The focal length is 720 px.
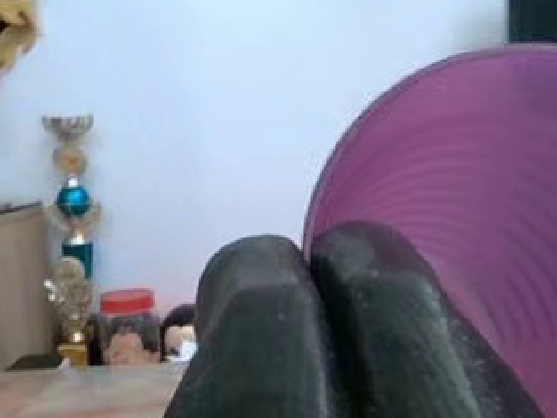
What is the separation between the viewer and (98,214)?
139.5cm

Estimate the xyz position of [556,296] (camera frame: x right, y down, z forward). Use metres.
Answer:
(0.053, 0.017, 0.142)

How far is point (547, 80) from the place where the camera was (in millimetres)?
116

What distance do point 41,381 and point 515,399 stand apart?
2.601 ft

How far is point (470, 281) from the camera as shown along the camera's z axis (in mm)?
148

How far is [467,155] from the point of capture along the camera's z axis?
13.3 centimetres

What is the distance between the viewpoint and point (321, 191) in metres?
0.117

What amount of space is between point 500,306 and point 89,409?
62.6 centimetres

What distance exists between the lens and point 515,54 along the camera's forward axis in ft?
0.364

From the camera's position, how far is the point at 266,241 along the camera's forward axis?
0.313 ft

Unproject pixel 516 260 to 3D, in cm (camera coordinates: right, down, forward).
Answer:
(4.6, 1.0, 14.4)

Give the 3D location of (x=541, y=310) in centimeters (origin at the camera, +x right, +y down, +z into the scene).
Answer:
(5.1, 2.0, 14.4)

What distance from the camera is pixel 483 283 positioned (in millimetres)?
147

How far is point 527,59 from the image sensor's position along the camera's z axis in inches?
4.39
